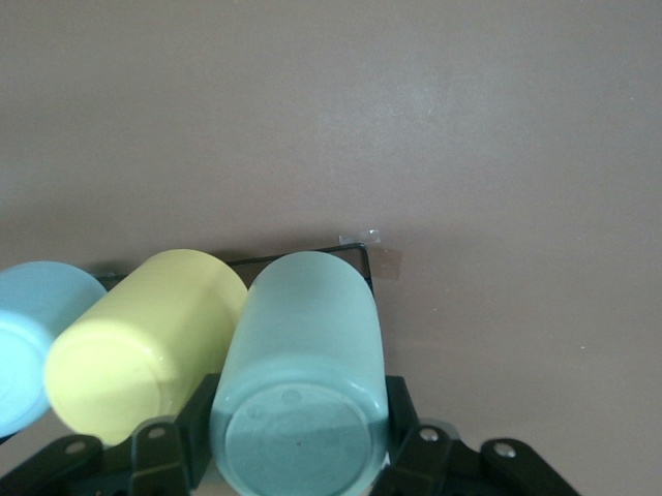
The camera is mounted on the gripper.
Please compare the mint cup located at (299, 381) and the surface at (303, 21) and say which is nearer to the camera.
The mint cup located at (299, 381) is closest.
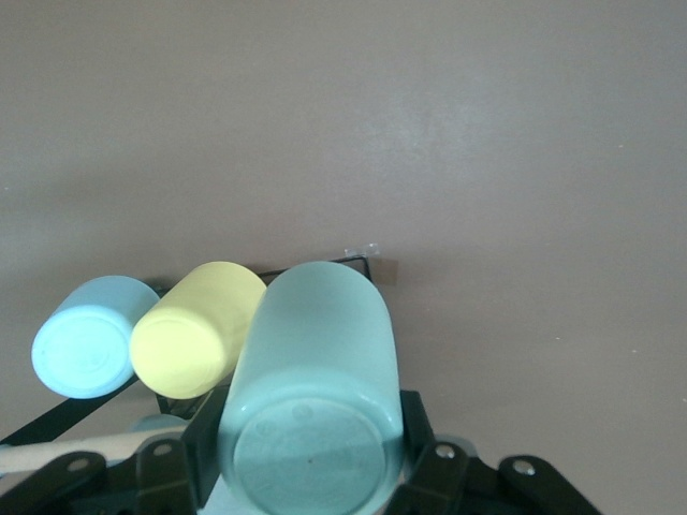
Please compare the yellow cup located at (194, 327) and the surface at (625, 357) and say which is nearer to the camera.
The yellow cup located at (194, 327) is closest.
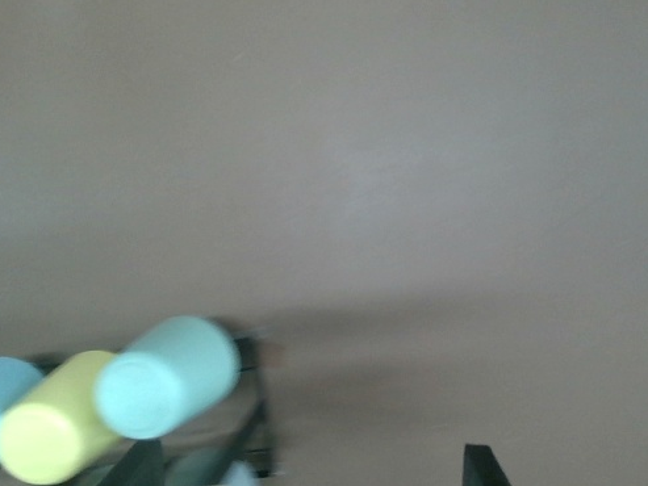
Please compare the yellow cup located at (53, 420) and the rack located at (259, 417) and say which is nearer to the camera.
The yellow cup is closest.
